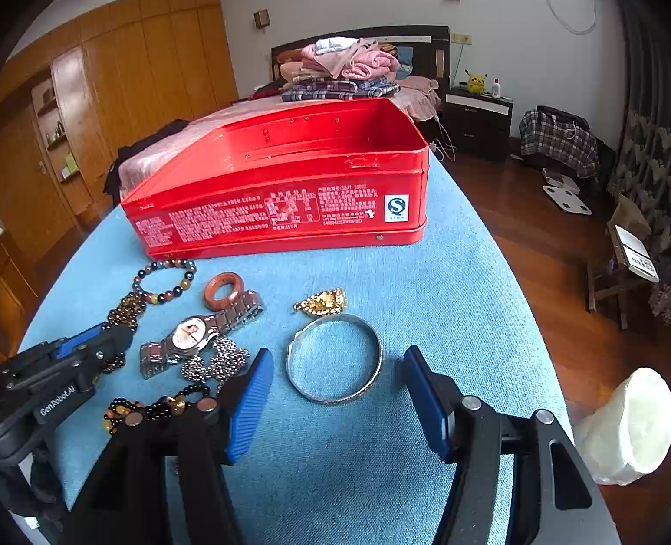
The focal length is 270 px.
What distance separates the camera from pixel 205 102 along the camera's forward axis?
8.645 feet

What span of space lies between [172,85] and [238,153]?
3281 millimetres

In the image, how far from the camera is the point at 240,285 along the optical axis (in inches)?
6.36

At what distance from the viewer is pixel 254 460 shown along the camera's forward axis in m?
0.092

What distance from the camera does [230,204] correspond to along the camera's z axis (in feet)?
0.536

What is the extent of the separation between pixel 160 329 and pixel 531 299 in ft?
3.146

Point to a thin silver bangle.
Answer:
[336,361]

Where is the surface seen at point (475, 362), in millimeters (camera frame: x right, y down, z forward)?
(68, 43, 112)

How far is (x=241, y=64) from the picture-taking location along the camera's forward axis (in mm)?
2554

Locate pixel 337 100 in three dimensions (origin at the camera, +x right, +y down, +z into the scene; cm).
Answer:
(1.0, -85.9, 112.7)

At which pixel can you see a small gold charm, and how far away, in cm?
(323, 302), 14.7 cm

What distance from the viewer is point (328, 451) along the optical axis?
94 mm

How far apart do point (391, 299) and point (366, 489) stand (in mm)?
101

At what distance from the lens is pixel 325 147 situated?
34.4 centimetres

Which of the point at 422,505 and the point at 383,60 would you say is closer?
the point at 422,505

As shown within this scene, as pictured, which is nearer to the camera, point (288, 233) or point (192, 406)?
point (192, 406)

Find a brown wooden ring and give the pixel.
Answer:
(223,289)

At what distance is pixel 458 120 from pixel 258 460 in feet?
6.614

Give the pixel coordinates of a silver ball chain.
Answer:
(217, 363)

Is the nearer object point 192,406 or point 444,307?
point 192,406

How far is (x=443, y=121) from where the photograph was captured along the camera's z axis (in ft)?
5.138
